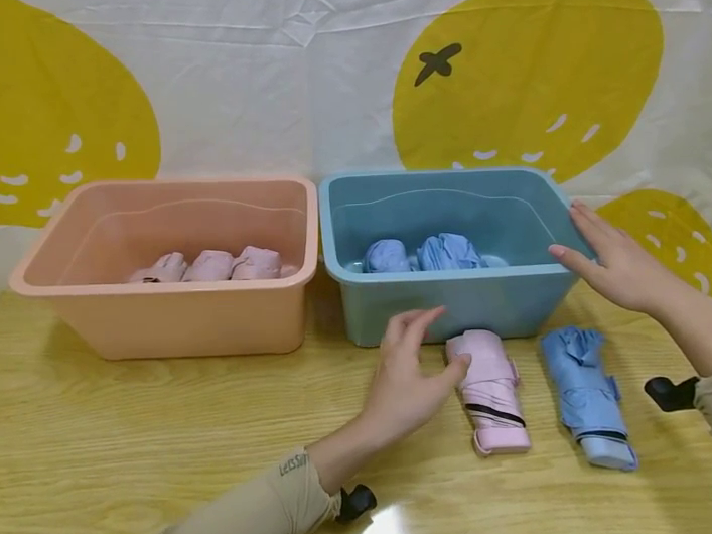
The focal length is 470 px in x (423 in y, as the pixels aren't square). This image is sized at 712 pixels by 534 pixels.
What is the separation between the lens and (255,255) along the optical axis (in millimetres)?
665

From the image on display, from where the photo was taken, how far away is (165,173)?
24.44 inches

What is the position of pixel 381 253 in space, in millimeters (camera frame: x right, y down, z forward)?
(39, -22, 703)

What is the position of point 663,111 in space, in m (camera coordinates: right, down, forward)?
(0.410, -0.231, 0.620)

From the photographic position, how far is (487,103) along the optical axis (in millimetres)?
582

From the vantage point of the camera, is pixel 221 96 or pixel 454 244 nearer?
pixel 221 96

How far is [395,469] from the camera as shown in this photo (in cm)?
51.7

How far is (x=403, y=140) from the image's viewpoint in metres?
0.62

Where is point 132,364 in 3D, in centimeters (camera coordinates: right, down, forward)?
(-29.1, 14.0, 60.9)

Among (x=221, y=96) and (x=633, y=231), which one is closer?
(x=221, y=96)

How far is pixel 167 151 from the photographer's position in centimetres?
60.0

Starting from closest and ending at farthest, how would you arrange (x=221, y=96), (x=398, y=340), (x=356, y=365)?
1. (x=398, y=340)
2. (x=221, y=96)
3. (x=356, y=365)

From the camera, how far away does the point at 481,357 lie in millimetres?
583

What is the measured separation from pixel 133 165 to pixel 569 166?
604 millimetres

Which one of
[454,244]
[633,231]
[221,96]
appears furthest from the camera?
[633,231]

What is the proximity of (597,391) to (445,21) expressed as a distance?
485mm

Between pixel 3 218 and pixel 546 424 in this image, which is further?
pixel 3 218

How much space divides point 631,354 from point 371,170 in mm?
444

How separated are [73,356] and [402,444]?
17.34 inches

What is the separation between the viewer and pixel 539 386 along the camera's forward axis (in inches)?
23.43

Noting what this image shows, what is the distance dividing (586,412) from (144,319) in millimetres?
528

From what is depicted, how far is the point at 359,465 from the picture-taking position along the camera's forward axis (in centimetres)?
40.8

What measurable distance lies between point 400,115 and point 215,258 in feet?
1.13
